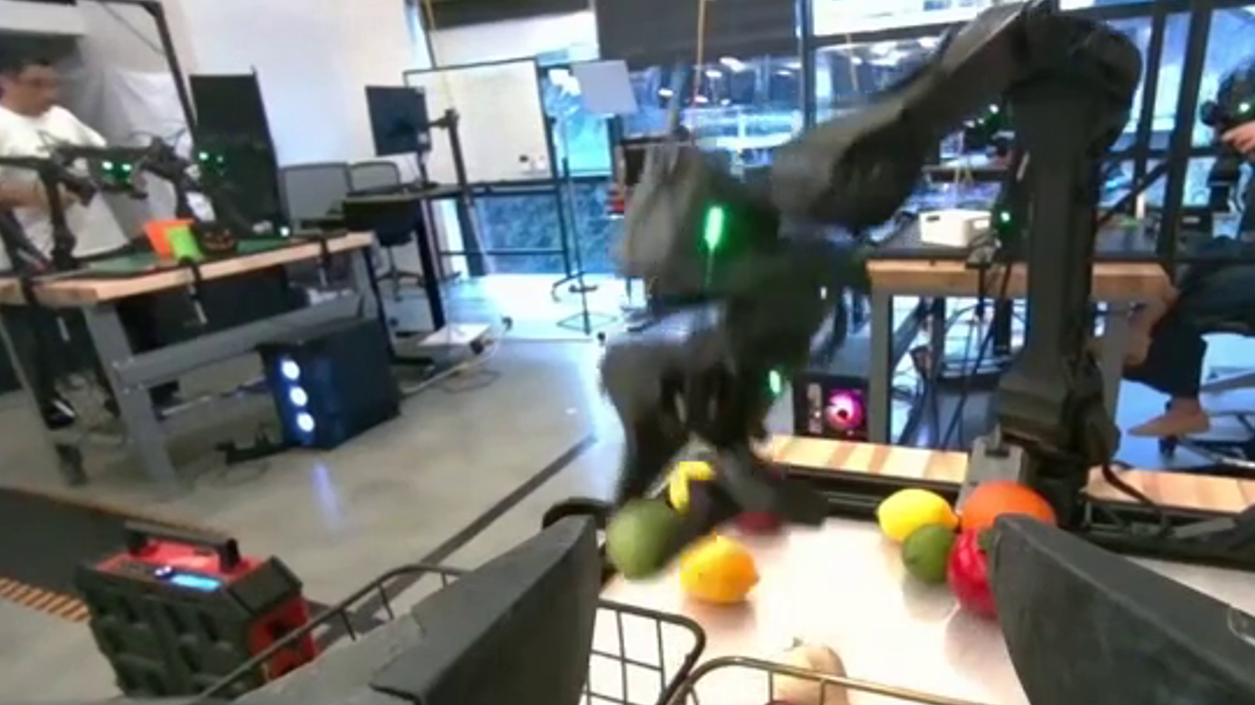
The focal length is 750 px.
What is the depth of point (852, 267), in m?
0.43
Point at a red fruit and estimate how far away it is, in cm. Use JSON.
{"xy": [966, 557], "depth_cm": 57.4}
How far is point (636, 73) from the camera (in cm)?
477.7
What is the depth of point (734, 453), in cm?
41.8
